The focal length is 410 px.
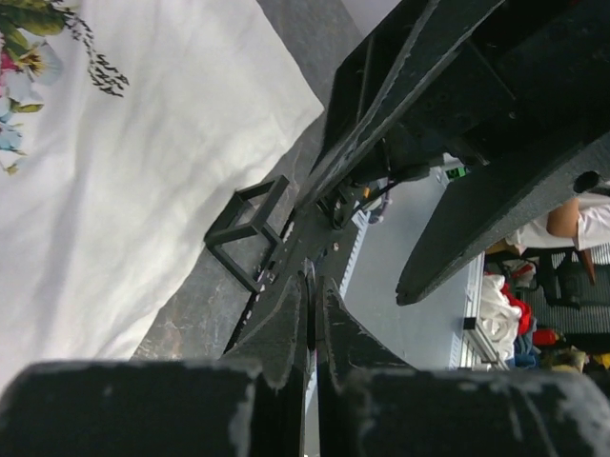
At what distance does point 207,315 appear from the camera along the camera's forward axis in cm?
37.7

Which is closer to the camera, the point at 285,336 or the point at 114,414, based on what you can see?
the point at 114,414

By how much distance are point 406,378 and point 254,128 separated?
454 millimetres

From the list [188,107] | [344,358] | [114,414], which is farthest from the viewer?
[188,107]

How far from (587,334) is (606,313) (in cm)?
25.8

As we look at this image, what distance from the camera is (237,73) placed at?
0.458 m

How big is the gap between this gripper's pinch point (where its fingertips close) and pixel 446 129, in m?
0.095

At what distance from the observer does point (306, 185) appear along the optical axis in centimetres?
15.5

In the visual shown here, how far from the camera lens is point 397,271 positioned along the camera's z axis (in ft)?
2.187

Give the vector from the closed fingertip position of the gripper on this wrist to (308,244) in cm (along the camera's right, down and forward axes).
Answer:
(0.1, 0.0, 35.5)

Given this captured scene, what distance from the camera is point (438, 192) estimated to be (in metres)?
0.870

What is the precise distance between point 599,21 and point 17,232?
1.070 feet

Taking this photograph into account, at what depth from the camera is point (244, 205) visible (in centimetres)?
41.3

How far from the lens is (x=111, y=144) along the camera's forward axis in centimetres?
33.2

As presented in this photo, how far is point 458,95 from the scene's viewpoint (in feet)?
0.560

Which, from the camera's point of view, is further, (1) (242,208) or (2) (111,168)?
(1) (242,208)

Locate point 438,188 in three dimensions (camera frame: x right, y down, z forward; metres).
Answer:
(0.287, -0.085, 0.873)

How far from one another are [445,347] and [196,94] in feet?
2.046

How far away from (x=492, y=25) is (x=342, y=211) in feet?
1.328

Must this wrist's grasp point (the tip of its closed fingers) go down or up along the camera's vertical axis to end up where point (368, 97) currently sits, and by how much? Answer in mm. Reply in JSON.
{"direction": "up", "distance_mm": 69}

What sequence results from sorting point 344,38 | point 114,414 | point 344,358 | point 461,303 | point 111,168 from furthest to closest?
point 461,303 > point 344,38 > point 111,168 > point 344,358 > point 114,414

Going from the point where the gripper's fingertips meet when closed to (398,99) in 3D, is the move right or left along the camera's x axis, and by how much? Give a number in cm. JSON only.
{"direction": "right", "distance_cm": 2.8}

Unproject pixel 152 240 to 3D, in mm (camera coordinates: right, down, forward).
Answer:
(-126, 10, 345)

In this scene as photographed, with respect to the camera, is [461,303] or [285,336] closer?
[285,336]

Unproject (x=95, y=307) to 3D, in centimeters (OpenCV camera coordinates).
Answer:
(-15.2, 5.8, 30.2)

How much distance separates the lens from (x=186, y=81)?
401 mm

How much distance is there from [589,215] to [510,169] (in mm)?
1683
